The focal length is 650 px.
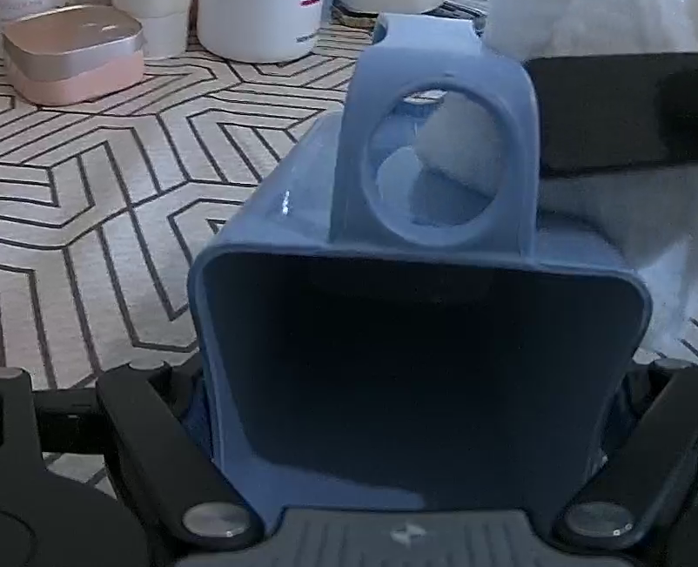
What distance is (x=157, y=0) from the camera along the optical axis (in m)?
0.316

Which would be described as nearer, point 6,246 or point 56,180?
point 6,246

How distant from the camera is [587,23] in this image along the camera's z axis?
0.310ft

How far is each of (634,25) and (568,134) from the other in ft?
0.079

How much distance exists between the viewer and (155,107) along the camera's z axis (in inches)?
11.50

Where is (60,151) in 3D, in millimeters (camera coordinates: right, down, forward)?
(-124, -52, 254)

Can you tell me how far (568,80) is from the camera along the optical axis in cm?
9.1

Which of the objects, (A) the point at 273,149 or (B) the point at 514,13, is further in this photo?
(A) the point at 273,149

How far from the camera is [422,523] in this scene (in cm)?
6.4

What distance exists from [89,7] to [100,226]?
17.0 cm

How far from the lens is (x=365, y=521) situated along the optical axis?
0.213 ft

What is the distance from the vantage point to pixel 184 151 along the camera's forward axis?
0.876 ft

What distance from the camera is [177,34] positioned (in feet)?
1.104

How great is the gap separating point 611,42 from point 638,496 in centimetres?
7.0

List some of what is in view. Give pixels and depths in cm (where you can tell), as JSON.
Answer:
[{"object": "blue plastic container", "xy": [423, 340]}, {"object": "pink tin", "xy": [76, 59], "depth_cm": 27.6}, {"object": "wipe", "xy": [580, 0], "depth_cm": 9.4}]

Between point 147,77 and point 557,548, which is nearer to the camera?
point 557,548

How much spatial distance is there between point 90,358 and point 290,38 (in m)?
0.233

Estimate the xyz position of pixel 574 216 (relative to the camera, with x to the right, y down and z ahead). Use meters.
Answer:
(0.037, -0.011, 0.104)
